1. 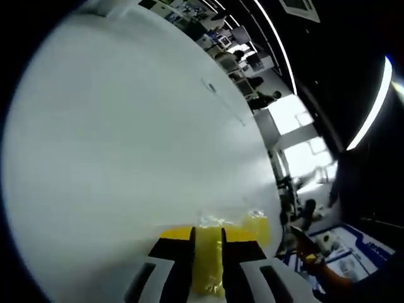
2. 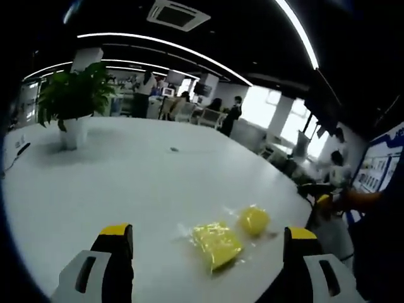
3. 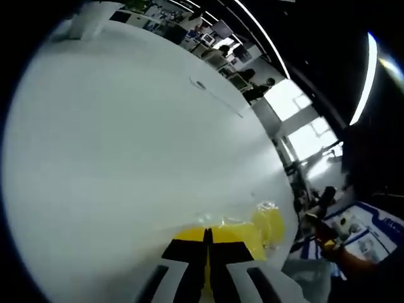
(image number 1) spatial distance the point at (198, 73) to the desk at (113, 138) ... 0.37m
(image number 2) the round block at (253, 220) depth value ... 0.29m
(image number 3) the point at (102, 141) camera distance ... 0.11m
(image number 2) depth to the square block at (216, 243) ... 0.21m
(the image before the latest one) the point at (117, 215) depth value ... 0.22m
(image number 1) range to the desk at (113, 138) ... 0.11m
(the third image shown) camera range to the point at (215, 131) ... 0.30m
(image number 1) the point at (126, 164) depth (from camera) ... 0.11m
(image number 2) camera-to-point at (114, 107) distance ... 2.33m
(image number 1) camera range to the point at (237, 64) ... 2.13m
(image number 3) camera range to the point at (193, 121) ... 0.25m
